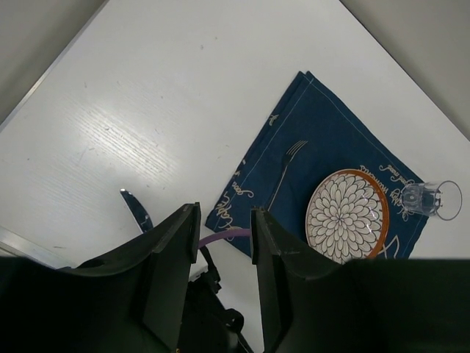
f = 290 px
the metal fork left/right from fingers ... Right 12 cm
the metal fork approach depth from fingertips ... 32 cm
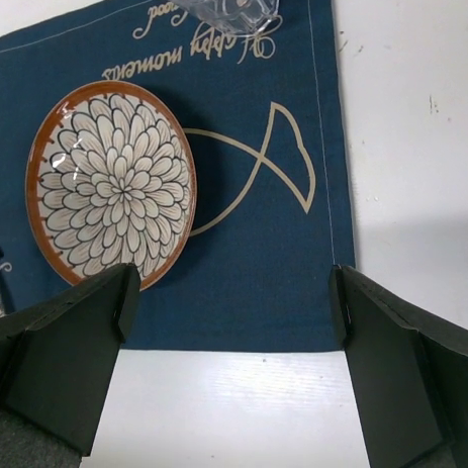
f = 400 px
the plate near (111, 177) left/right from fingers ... Left 14 cm
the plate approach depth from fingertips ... 22 cm
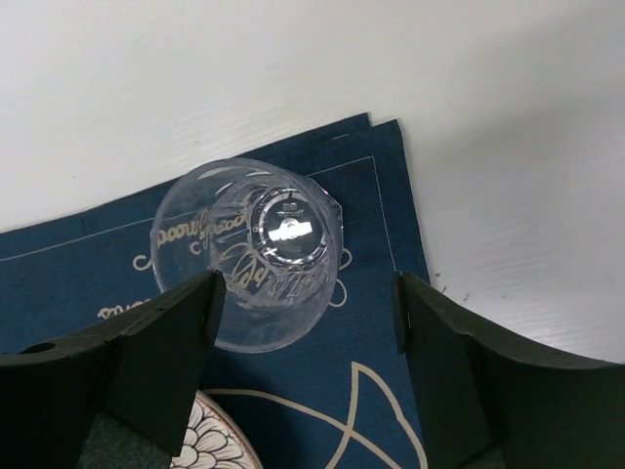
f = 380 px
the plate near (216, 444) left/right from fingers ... Left 7 cm
